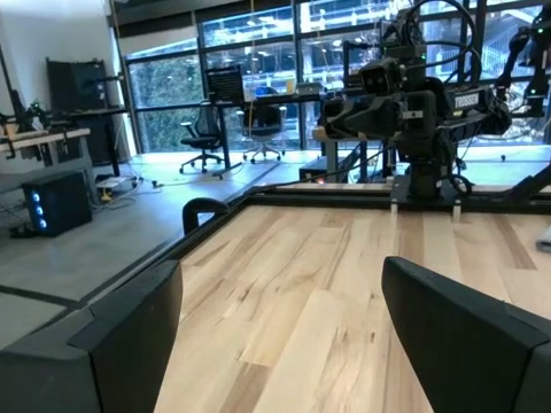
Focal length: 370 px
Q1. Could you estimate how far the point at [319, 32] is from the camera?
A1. 4.41m

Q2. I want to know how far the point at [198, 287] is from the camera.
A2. 0.50m

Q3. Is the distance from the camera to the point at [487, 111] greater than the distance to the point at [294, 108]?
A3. no

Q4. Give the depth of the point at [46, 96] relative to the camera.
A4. 4.25m

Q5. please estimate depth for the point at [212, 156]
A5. 5.02m

